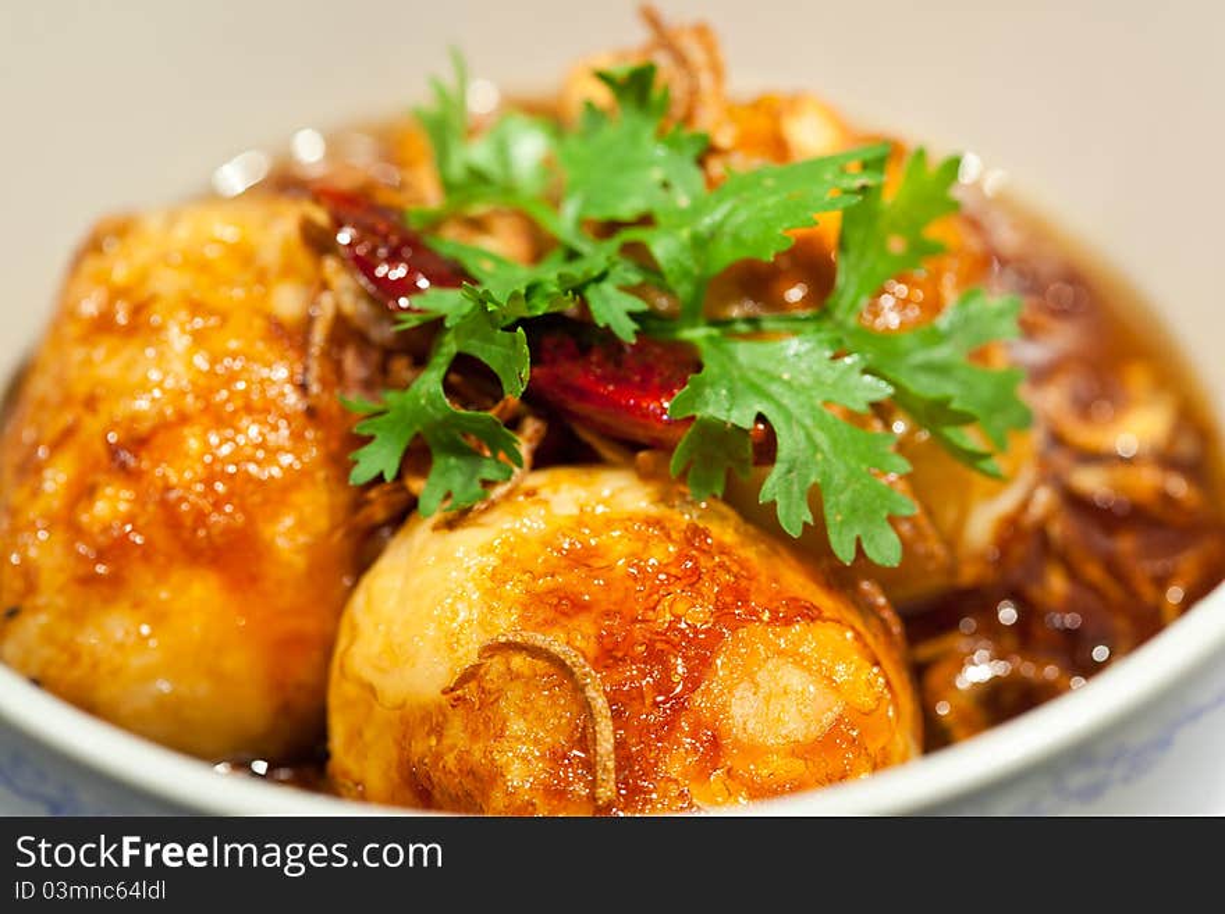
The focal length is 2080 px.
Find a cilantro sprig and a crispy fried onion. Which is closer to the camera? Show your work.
Cilantro sprig: at (680, 246), depth ≈ 18.5 cm
Crispy fried onion: at (583, 686), depth ≈ 15.9 cm
Depths: 15.9 < 18.5
Closer to the camera: crispy fried onion
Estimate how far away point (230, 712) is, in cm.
18.6
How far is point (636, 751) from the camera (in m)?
0.159
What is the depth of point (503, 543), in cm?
17.0
